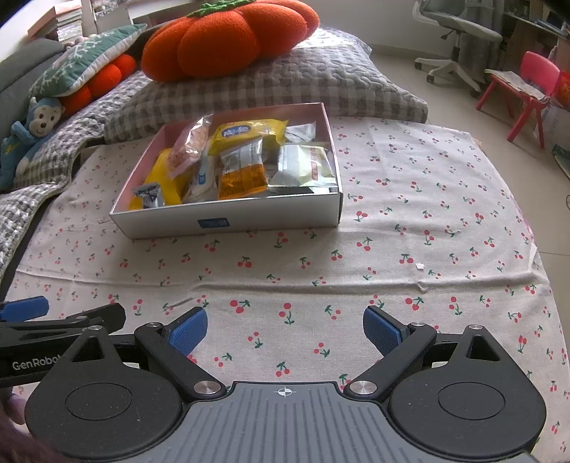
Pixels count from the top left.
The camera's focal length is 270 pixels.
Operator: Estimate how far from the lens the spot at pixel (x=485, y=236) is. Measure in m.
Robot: Roughly 0.241 m.
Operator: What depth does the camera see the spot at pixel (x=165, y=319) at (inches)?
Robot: Roughly 8.9 in.
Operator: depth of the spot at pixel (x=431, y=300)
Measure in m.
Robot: Roughly 0.209 m.
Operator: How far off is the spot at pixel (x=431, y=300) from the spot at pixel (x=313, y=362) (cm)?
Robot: Roughly 11.8 cm.
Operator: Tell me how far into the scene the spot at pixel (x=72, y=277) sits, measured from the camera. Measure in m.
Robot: Roughly 0.268 m.
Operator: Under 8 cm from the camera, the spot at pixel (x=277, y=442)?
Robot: Yes.
